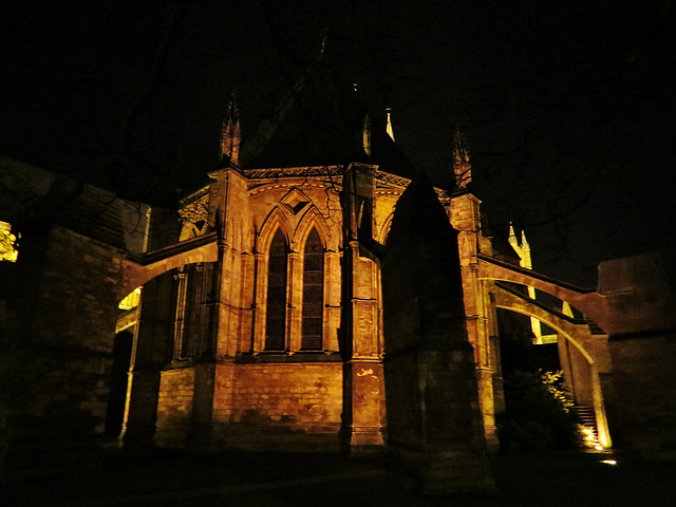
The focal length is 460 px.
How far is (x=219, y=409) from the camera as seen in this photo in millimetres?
12320

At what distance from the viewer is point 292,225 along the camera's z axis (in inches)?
584

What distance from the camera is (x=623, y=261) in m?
13.1

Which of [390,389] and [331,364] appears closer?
[390,389]

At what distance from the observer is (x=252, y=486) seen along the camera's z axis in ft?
24.2

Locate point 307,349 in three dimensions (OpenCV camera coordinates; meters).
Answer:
(-0.91, 2.90, 13.81)

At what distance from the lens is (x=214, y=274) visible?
525 inches

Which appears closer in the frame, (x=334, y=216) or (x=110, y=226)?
(x=110, y=226)

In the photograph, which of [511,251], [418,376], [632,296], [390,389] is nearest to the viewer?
[418,376]

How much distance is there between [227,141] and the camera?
1481 cm

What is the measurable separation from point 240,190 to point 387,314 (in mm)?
7656

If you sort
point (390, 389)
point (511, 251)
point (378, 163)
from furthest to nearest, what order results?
1. point (511, 251)
2. point (378, 163)
3. point (390, 389)

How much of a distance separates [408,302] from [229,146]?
9.41 metres

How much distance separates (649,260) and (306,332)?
9.95 m

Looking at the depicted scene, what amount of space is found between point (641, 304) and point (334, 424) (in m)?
9.11

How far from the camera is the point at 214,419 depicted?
39.5 feet

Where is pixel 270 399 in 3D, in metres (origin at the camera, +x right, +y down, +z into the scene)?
(-1.90, 4.14, 12.90)

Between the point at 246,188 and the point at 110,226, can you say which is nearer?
the point at 110,226

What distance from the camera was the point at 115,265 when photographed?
34.7 ft

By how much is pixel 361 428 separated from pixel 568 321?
30.1 feet

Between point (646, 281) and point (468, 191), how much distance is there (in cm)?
567

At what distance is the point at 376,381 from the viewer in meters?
12.3

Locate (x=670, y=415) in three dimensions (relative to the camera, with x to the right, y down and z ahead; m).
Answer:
(8.25, 4.03, 11.31)
